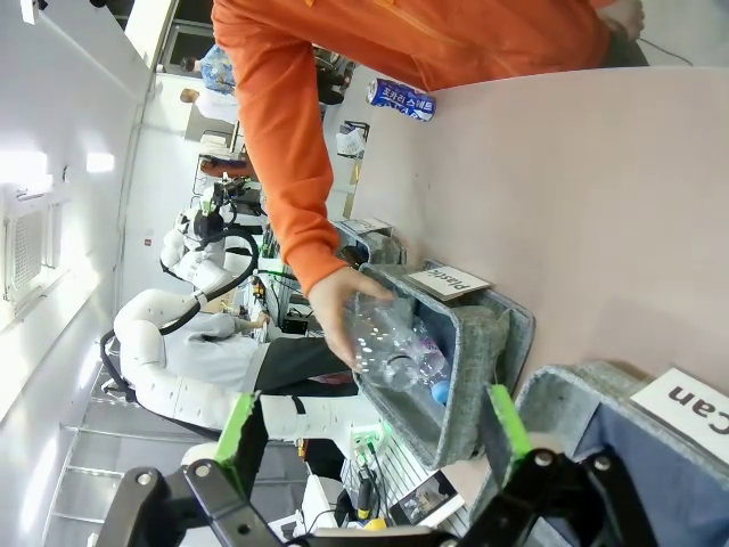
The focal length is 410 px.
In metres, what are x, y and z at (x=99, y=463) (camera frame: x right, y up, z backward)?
(-2.484, -1.687, -2.999)

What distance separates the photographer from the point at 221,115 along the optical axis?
14.174 feet

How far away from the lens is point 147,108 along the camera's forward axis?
4.700m

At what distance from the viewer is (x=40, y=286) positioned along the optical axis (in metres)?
2.593

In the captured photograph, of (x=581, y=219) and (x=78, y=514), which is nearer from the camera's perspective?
(x=581, y=219)

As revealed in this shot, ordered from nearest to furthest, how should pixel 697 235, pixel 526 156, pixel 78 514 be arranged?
1. pixel 697 235
2. pixel 526 156
3. pixel 78 514

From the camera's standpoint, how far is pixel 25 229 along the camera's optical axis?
7.350 feet

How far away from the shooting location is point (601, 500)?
8.0 cm

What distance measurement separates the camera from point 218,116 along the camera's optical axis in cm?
435.4

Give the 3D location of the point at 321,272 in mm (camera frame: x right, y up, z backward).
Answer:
(-60, 14, -564)

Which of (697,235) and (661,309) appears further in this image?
(661,309)

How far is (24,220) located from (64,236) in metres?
0.824

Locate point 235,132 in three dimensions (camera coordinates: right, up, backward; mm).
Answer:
(-1786, 2057, -5179)

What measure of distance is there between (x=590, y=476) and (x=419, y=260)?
0.650 meters

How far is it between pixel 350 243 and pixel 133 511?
34.59 inches

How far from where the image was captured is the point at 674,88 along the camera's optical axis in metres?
0.288

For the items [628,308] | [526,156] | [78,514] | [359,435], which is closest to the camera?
[628,308]

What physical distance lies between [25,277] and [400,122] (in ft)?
9.860

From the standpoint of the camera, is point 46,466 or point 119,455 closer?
point 46,466

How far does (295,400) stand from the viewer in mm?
1016

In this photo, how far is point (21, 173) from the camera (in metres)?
2.048

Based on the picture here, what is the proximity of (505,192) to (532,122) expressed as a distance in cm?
10.5

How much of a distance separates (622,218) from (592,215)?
1.58 inches
